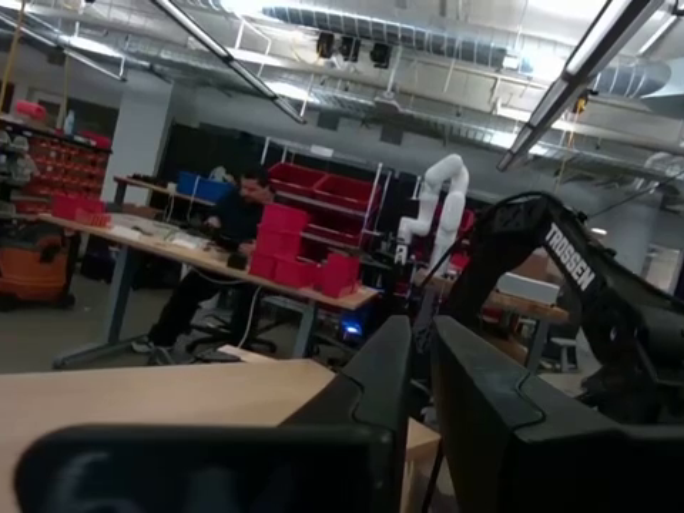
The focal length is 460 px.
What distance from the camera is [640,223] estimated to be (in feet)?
14.975

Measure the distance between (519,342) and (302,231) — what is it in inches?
54.62

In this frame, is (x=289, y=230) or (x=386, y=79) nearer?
(x=289, y=230)

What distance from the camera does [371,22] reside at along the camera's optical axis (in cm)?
362.1

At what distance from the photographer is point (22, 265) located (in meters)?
3.358

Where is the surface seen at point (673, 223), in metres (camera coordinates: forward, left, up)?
(4.472, -3.449, 0.351)

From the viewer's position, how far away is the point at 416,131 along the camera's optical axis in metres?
4.943

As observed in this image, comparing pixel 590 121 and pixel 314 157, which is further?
pixel 314 157

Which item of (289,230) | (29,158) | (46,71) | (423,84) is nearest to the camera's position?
(289,230)

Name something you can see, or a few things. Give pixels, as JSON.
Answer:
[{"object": "person", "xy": [234, 227]}]

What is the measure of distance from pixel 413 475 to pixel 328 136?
4784mm

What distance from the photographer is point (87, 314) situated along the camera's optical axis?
350.5cm

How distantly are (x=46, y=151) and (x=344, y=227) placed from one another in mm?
2473

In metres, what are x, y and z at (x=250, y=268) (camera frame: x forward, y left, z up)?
(2.417, 0.464, -0.062)

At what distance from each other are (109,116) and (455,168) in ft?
14.005

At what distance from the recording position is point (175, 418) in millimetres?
342

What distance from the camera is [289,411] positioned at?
39.3cm

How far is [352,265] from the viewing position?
8.446 feet
